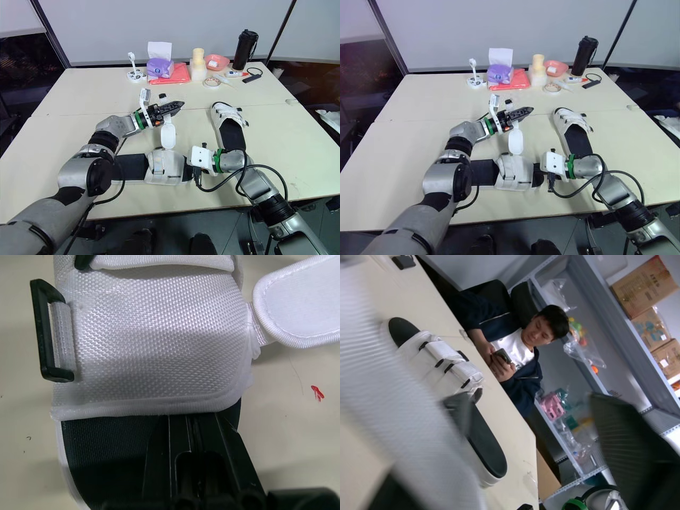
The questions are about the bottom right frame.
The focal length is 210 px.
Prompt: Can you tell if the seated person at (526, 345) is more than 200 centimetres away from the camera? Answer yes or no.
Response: No.

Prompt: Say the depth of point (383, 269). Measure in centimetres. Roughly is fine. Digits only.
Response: 42

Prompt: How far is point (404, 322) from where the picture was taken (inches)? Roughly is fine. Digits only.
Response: 11

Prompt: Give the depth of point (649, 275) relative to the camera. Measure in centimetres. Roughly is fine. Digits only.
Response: 134

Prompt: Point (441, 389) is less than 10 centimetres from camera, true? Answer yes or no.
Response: No.

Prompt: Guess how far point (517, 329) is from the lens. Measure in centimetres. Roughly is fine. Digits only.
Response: 116

